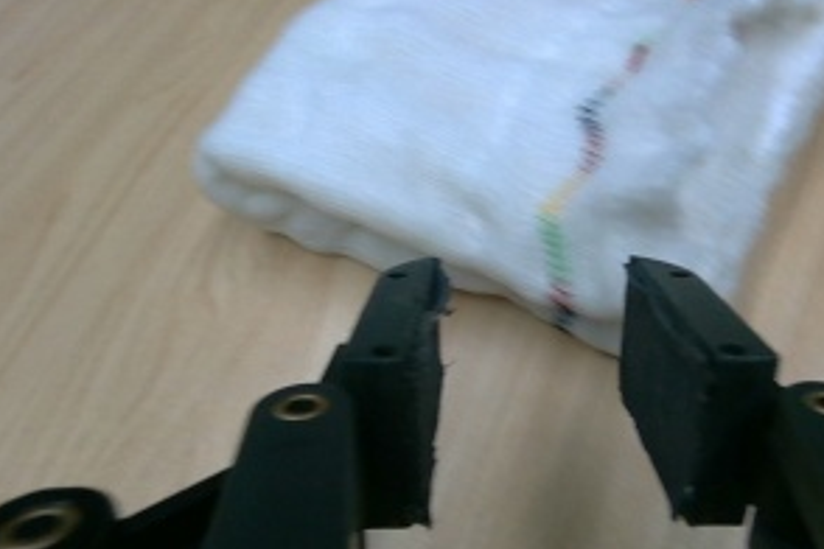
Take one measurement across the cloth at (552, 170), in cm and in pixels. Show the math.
Actual size ≈ 14.8 cm
Opposite edges: (197, 170), (783, 170)
Apparent size = 783 - 197 = 586 px
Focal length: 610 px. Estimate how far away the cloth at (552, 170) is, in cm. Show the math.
Depth = focal length * actual size / apparent size = 610 * 14.8 / 586 = 15.4 cm
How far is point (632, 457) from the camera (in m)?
0.135
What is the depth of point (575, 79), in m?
0.149
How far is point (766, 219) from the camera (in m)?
0.157
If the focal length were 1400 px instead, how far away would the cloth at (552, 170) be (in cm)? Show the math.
Depth = focal length * actual size / apparent size = 1400 * 14.8 / 586 = 35.4 cm
